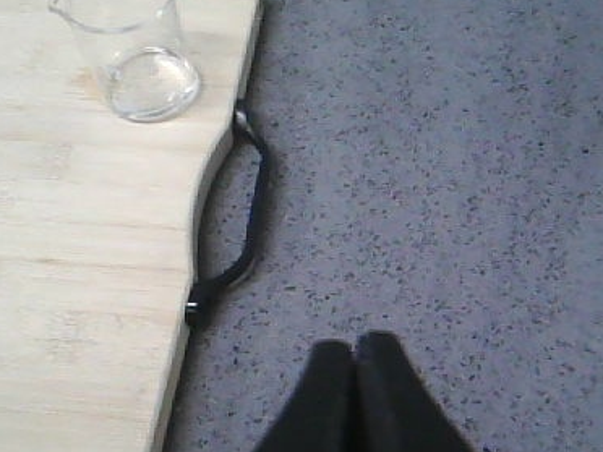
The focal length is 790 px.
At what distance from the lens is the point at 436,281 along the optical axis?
1.079ft

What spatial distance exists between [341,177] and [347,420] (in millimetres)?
273

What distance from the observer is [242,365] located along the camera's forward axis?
314 mm

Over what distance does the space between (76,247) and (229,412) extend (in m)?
0.091

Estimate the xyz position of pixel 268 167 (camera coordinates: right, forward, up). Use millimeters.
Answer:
(-15, 355, 26)

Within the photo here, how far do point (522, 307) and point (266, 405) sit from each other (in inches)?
4.32

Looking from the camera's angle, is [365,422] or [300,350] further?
[300,350]

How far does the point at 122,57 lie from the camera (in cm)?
32.9

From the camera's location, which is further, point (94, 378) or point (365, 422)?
point (94, 378)

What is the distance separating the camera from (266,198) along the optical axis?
0.357m

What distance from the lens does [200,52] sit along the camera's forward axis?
38.4 cm

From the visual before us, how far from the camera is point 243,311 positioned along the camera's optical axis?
0.327 meters

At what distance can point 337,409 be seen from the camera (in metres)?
0.093

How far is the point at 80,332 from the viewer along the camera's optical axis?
12.09 inches

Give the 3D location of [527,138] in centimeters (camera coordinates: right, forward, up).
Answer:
(10.7, 36.7, 4.1)

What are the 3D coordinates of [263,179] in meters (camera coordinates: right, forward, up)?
(-0.017, 0.351, 0.021)

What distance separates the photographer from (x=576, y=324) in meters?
0.315

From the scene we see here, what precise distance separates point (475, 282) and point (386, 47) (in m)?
0.142

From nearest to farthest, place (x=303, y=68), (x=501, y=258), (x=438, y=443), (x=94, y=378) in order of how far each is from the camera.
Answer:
(x=438, y=443)
(x=94, y=378)
(x=501, y=258)
(x=303, y=68)

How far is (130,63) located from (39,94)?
6.5cm

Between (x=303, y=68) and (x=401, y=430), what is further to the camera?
(x=303, y=68)

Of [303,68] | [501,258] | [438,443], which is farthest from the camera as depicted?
[303,68]

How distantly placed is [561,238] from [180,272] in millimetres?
161
